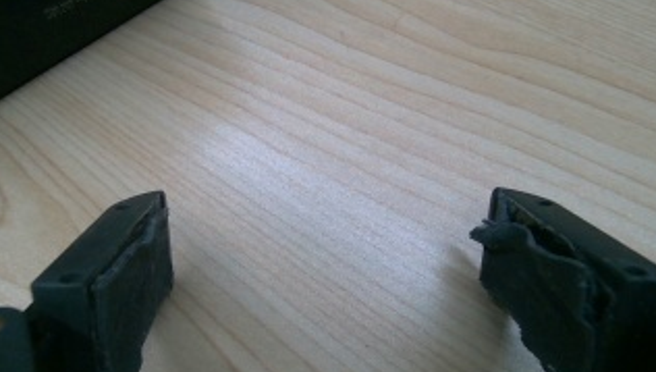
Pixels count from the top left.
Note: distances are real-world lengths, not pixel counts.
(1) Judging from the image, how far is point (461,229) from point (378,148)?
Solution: 0.030 meters.
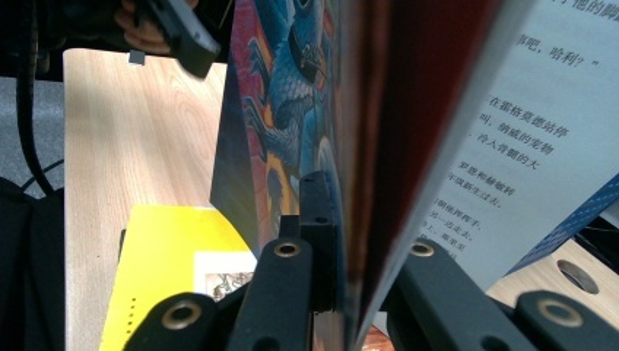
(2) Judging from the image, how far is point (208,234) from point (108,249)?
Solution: 0.087 meters.
